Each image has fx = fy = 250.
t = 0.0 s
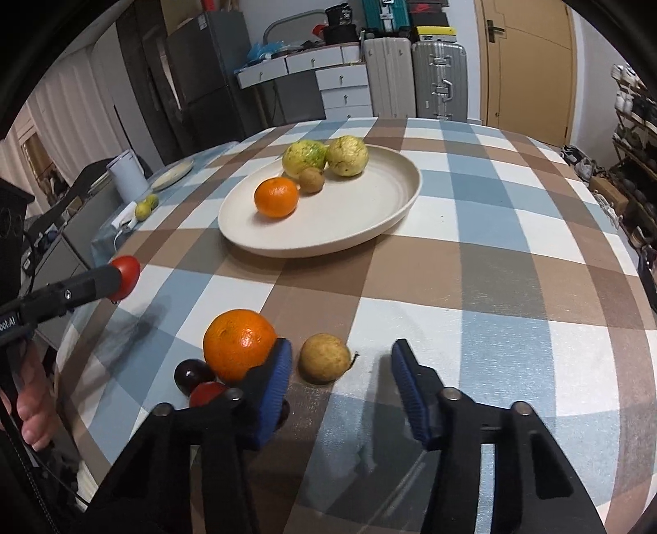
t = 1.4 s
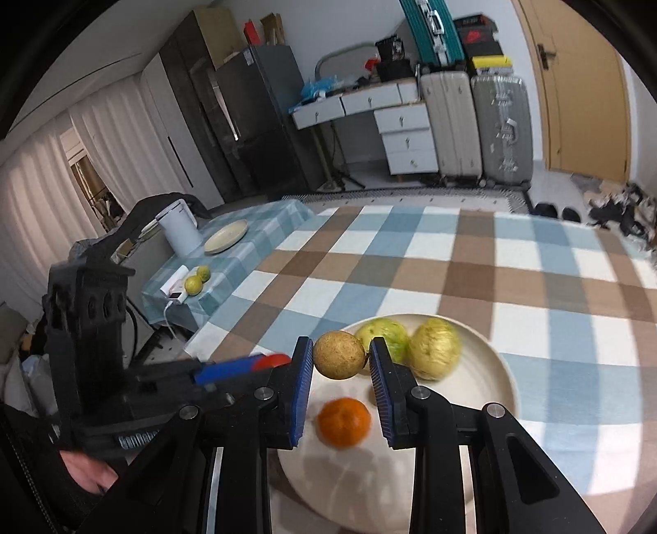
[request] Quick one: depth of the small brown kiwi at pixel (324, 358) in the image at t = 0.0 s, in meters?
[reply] 0.118 m
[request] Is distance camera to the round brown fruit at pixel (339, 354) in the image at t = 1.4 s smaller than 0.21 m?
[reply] yes
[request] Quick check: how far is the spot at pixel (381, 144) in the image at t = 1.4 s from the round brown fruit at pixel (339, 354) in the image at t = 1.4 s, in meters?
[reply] 2.213 m
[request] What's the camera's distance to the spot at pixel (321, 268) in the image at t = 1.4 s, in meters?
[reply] 0.389 m
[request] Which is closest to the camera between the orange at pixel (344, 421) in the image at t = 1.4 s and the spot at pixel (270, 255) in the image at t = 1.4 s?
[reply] the orange at pixel (344, 421) in the image at t = 1.4 s
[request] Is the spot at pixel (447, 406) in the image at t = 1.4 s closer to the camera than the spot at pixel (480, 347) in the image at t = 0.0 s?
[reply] yes
